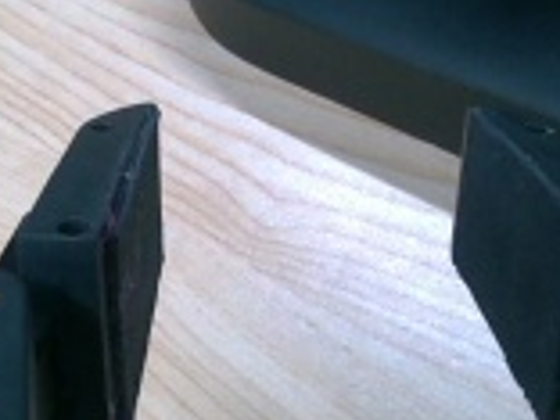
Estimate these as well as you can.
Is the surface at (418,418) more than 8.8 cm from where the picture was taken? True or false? true
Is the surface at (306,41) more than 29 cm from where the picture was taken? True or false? false
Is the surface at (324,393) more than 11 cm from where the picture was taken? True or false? true
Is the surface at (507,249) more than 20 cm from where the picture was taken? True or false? false
